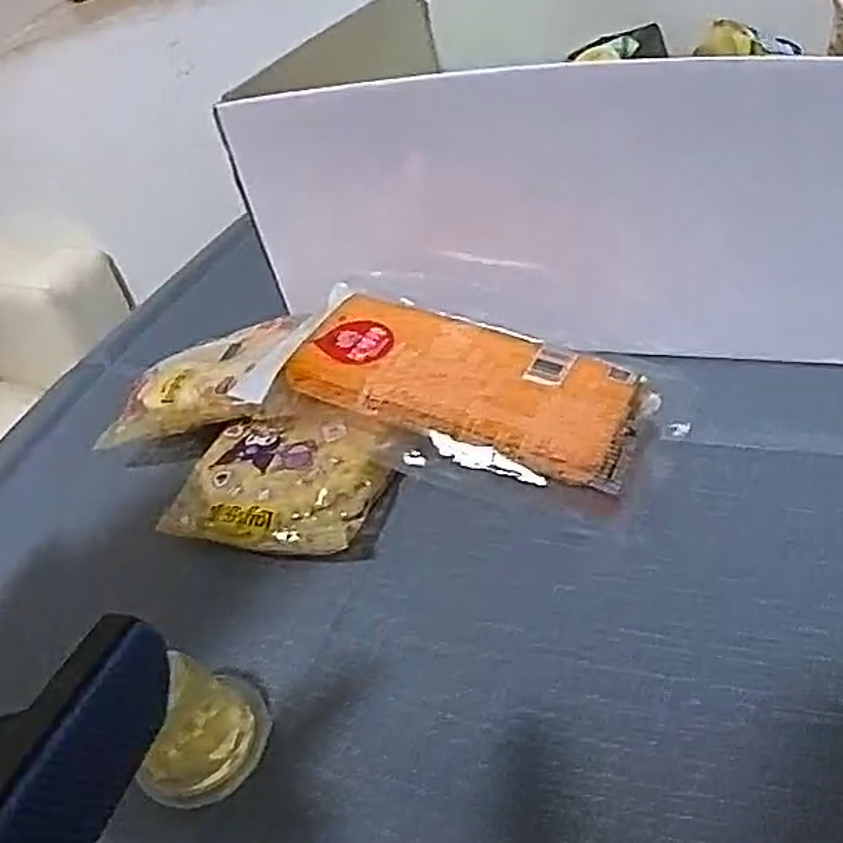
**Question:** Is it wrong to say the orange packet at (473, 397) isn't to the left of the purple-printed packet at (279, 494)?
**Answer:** no

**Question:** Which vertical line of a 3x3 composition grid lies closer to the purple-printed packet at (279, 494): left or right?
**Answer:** left

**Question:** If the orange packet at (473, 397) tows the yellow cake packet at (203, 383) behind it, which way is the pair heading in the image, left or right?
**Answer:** right

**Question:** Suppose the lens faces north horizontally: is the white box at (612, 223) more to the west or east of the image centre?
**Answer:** east

